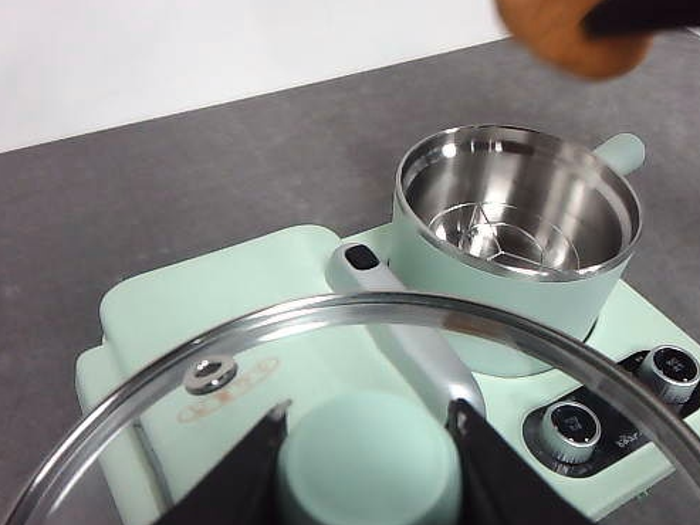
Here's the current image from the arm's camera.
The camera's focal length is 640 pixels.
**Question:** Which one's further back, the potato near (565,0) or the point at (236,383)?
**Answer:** The point at (236,383), by depth.

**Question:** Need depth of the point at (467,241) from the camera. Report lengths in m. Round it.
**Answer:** Approximately 0.48 metres.

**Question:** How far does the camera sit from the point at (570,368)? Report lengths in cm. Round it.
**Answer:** The point at (570,368) sits about 17 centimetres away.

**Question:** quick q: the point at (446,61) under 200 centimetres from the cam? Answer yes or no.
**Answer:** Yes.

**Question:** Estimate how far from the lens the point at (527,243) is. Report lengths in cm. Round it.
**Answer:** 48 centimetres or so.

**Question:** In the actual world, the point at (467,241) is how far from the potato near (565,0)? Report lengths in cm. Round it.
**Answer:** It comes to 26 centimetres.

